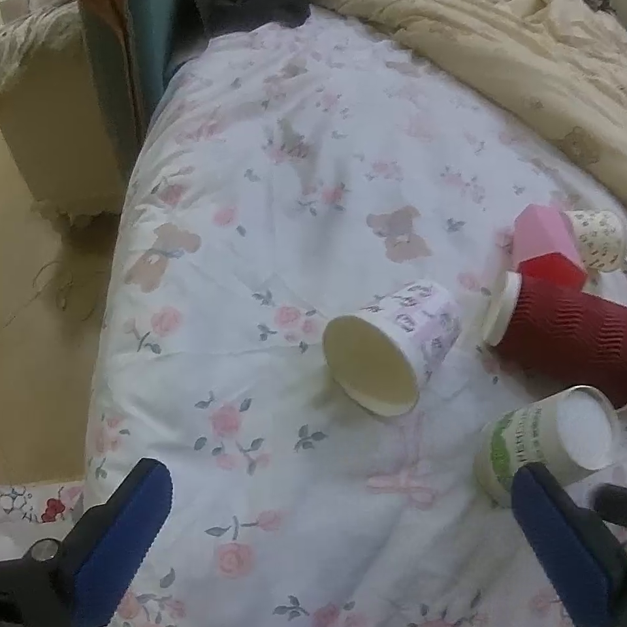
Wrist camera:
* **the pink-print cup at column 383, row 353 width across:** 0.06 m
* **the pink-print cup at column 383, row 353 overall length:** 0.09 m
* **the pink-print cup at column 383, row 353 distance to camera:** 0.22 m
